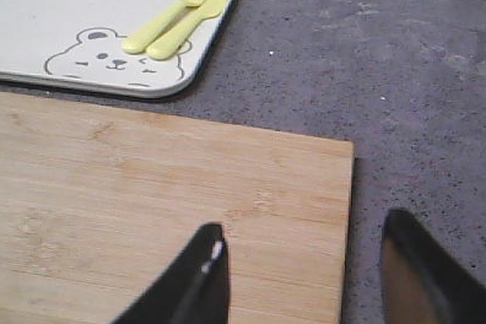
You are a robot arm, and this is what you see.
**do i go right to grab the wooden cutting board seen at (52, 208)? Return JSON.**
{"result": false}

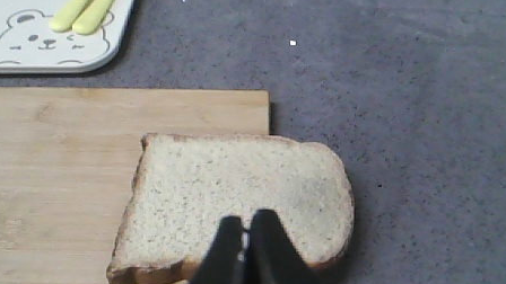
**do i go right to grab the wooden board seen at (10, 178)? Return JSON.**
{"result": false}

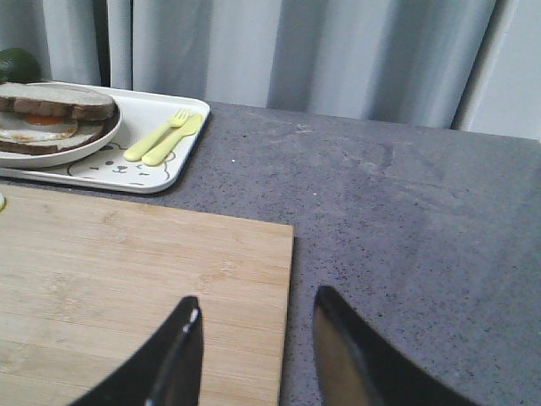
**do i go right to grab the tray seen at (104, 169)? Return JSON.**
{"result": false}

